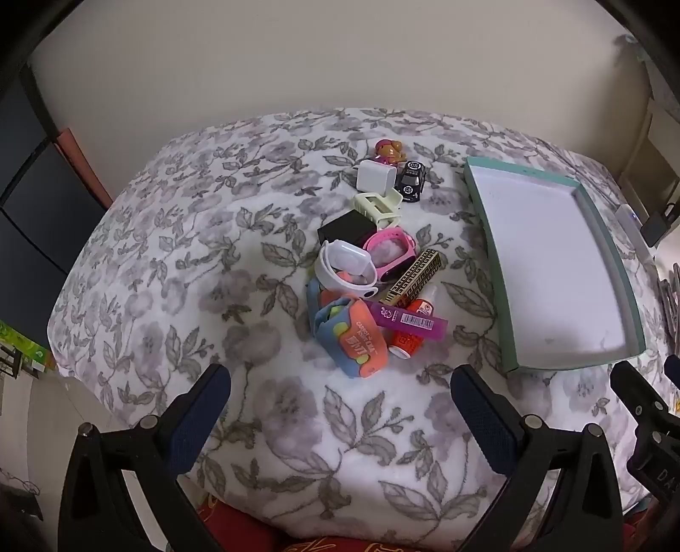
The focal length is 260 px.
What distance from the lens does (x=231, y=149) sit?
1.518 feet

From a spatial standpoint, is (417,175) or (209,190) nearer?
(417,175)

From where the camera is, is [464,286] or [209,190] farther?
[209,190]

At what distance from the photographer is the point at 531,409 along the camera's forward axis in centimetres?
17.6

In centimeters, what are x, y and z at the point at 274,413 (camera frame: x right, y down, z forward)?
(-5.8, 10.9, 21.1)

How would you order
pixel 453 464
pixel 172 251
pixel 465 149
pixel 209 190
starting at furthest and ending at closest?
1. pixel 209 190
2. pixel 465 149
3. pixel 172 251
4. pixel 453 464

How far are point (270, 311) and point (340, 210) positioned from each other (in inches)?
6.02

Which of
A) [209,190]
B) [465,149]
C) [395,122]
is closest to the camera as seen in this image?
[465,149]

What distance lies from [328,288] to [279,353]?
0.078m

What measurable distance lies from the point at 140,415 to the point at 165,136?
88.2cm

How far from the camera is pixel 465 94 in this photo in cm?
38.3

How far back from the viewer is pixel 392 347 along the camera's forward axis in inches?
8.42

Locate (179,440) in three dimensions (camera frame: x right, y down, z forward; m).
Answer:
(-0.050, 0.046, 0.060)

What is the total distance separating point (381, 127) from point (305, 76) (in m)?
0.239

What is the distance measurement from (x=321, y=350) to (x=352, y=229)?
0.126 meters

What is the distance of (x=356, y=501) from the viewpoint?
164 mm

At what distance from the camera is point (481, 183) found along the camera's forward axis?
0.313m

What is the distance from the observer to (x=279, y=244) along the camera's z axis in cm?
30.4

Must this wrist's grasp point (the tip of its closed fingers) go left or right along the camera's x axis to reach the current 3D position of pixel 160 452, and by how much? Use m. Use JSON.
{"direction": "left", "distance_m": 0.052}

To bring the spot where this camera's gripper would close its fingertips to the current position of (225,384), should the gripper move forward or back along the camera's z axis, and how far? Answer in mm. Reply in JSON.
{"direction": "back", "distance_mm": 32}

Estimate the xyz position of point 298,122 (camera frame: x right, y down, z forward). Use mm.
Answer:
(-89, -367, 476)

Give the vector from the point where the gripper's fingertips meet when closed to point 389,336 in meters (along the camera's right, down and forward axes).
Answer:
(0.045, 0.005, 0.096)

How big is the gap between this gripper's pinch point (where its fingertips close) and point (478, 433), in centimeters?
7.7

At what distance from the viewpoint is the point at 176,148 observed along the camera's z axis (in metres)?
0.556

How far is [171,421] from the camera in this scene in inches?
2.47

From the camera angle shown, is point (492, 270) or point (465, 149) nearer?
point (492, 270)

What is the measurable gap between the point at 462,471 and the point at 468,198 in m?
0.318
